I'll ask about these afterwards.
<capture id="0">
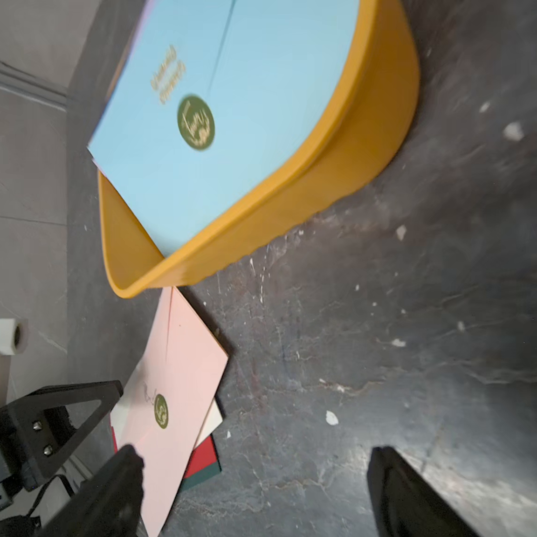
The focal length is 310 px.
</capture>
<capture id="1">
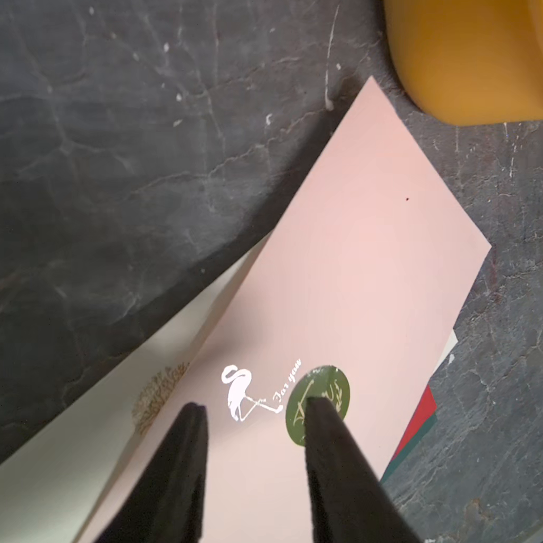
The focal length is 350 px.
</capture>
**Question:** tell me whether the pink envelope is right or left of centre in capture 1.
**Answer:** right

